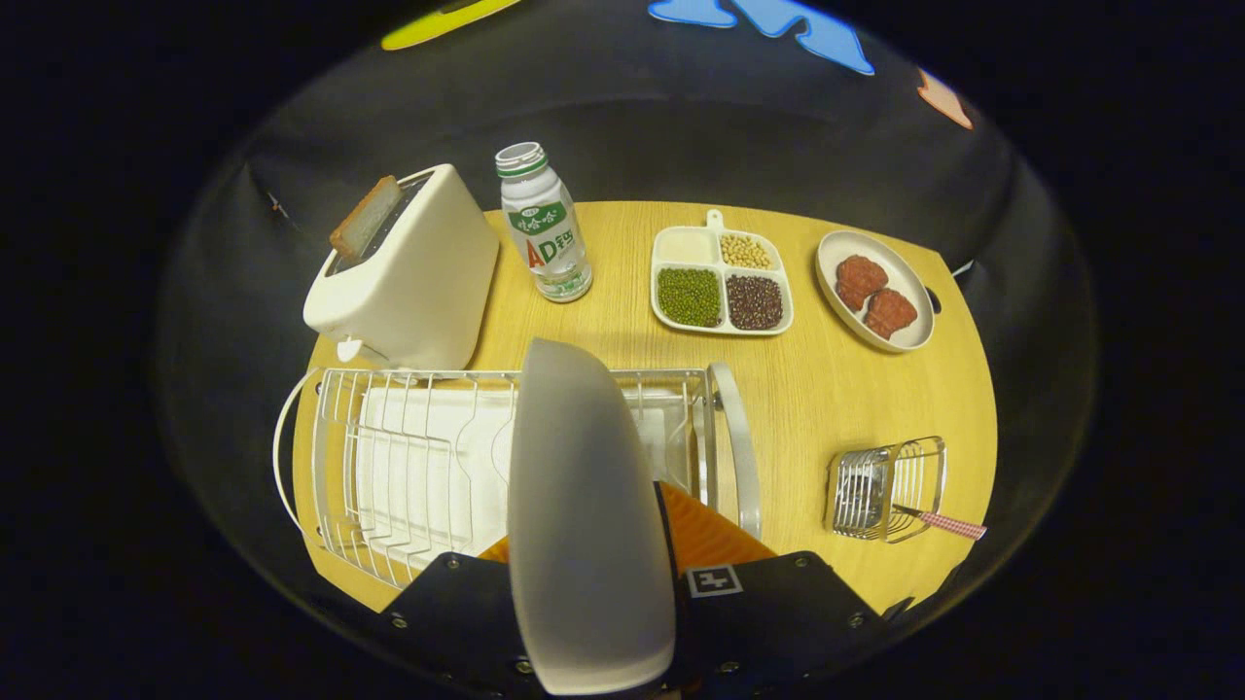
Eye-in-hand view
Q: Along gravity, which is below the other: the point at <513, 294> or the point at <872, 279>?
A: point at <513, 294>
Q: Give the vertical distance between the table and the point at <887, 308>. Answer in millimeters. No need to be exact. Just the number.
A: 22
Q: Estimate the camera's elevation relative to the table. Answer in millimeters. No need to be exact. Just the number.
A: 292
